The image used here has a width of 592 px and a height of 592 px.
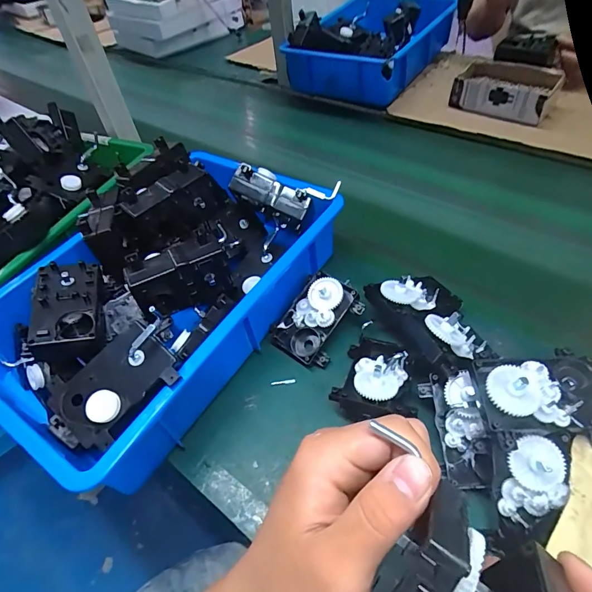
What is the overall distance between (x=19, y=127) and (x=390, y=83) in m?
0.72

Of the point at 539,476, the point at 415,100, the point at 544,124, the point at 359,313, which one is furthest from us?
the point at 415,100

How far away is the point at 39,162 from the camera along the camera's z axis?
2.053 feet

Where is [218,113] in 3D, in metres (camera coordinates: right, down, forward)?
(-0.181, -0.427, 0.935)

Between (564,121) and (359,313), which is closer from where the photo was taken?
(359,313)

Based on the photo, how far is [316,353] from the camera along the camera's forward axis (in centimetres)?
44.9

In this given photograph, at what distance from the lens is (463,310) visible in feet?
1.57

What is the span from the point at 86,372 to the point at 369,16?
106.1 centimetres

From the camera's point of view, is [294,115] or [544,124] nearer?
[544,124]

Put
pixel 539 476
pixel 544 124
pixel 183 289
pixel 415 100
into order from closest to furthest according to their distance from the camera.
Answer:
pixel 539 476 < pixel 183 289 < pixel 544 124 < pixel 415 100

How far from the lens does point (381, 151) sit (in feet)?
2.31

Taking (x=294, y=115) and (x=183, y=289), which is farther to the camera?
(x=294, y=115)

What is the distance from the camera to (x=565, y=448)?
322 mm

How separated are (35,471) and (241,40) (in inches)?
66.81

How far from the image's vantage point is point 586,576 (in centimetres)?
16.9

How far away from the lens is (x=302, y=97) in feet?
3.05

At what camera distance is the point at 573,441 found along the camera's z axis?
1.072ft

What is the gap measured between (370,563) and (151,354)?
264 mm

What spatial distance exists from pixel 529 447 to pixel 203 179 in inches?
16.77

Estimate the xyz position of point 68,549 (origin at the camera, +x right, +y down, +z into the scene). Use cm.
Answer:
(-59.8, 66.8, 104.9)

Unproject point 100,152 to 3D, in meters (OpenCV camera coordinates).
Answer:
(-0.326, -0.239, 0.664)

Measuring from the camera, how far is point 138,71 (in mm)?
1491

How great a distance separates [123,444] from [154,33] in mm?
1458
